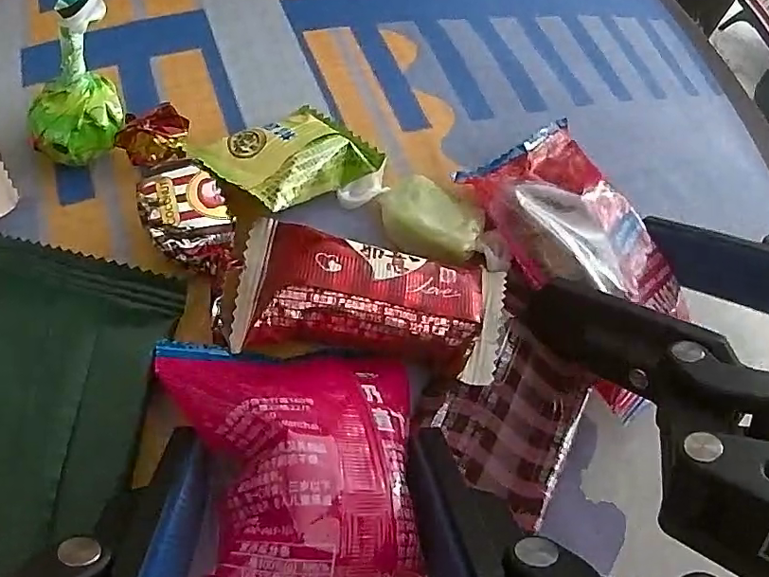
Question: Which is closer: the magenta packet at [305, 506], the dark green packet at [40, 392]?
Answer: magenta packet

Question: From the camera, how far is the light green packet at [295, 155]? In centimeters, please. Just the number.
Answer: 13.5

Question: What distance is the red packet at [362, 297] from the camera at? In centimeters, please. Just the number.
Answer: 12.4

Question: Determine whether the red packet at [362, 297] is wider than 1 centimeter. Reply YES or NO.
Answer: YES

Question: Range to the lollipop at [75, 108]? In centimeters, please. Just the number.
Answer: 12.9

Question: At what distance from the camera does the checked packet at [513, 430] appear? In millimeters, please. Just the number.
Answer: 130

